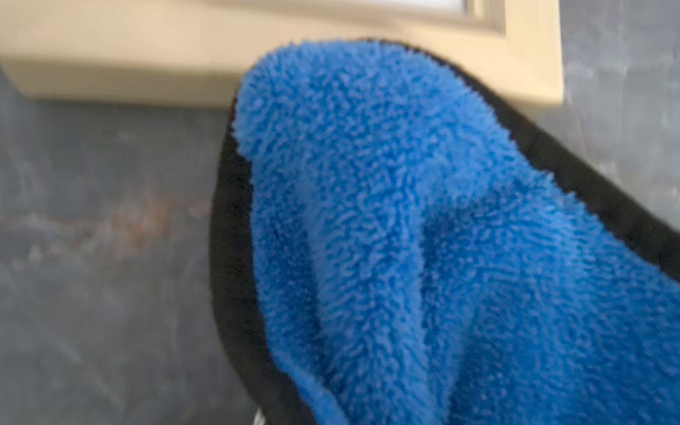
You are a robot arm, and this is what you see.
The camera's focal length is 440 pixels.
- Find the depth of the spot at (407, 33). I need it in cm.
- 12.4cm, roughly.
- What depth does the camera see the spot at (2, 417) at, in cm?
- It's 10.1cm away.
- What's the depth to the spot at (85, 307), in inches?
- Its depth is about 4.3in.
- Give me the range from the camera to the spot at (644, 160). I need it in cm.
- I'd say 17.2cm.
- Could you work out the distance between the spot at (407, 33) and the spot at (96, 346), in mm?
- My estimate is 111mm.
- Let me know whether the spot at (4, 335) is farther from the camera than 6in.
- no
